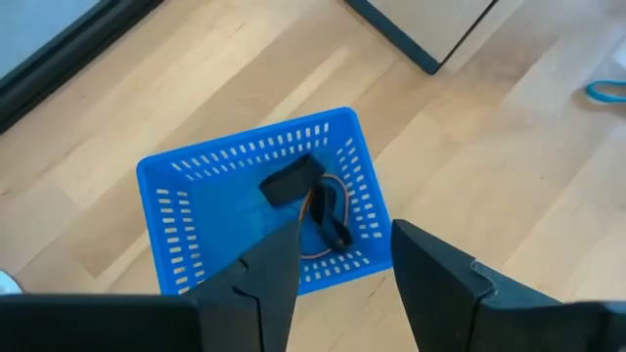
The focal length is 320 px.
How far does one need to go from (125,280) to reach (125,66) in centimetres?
18.4

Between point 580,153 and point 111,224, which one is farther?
point 580,153

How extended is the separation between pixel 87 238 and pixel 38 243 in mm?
38

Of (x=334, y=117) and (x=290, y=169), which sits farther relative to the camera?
(x=290, y=169)

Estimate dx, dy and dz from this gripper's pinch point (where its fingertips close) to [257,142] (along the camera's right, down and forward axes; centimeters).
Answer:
(-5.2, -4.5, 11.6)

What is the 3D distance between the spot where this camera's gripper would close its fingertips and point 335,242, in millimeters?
142

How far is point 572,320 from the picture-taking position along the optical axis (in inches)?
1.51

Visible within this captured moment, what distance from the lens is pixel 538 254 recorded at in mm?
268

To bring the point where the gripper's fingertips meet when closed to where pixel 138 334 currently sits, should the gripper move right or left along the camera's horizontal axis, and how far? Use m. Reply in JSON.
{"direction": "left", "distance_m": 0.030}

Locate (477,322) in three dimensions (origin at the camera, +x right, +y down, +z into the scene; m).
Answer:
(0.030, 0.026, 0.057)

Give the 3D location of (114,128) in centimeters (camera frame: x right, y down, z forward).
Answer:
(-17.2, -4.3, 26.9)

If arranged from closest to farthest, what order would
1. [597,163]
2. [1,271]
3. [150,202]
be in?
[150,202] → [1,271] → [597,163]

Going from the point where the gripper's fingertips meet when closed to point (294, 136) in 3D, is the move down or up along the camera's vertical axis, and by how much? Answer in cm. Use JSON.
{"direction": "up", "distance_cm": 5.1}

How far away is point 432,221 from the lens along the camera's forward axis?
269 millimetres

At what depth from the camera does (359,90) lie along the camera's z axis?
0.934 ft

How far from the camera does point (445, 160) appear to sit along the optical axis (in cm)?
27.8

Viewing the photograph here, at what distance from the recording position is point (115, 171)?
263 mm

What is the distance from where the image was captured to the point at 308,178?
253mm

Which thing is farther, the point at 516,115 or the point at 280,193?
the point at 516,115

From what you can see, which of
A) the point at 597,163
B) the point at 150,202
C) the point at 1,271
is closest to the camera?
the point at 150,202

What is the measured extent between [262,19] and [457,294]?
0.295 metres

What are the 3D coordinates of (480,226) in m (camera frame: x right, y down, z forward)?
(0.142, 0.041, 0.270)

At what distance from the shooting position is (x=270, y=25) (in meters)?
0.290

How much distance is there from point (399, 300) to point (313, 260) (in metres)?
0.078

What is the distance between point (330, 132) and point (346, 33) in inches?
4.38

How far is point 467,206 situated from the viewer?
0.894 ft

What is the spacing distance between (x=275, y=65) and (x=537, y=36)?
0.253m
